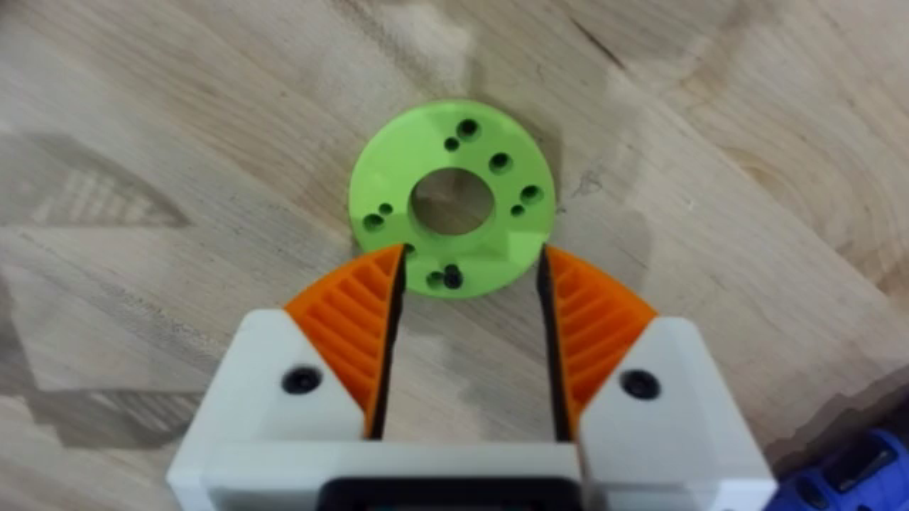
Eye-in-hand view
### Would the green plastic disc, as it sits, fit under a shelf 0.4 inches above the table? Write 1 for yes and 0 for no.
0

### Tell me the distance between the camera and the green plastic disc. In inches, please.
8 inches

